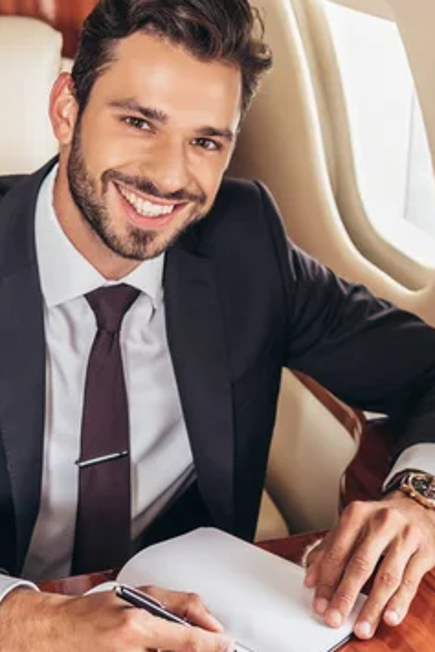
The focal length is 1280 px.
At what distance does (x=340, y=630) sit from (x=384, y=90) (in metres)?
1.56

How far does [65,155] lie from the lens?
193cm

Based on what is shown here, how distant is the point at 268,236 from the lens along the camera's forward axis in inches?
81.6

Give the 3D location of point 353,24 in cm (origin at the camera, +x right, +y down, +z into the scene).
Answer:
(29, -65, 276)

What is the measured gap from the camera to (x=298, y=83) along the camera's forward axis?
9.04ft

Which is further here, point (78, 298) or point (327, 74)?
point (327, 74)

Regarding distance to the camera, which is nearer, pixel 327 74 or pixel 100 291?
pixel 100 291

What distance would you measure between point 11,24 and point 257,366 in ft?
3.94

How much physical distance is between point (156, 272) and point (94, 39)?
0.36m

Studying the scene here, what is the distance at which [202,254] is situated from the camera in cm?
202

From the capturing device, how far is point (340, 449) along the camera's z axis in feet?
7.96

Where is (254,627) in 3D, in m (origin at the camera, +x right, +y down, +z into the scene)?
(0.04, 0.36, 1.51)

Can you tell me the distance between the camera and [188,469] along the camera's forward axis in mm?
2056

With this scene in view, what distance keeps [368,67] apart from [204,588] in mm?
1550

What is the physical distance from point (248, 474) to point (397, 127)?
3.34 ft

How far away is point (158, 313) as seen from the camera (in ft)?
6.50

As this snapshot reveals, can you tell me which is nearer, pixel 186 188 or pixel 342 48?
pixel 186 188

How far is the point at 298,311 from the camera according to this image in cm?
210

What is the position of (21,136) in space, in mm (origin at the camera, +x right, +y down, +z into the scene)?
(-422, -406, 2766)

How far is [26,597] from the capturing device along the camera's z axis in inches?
58.0

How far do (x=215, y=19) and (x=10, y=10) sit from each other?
4.33 ft
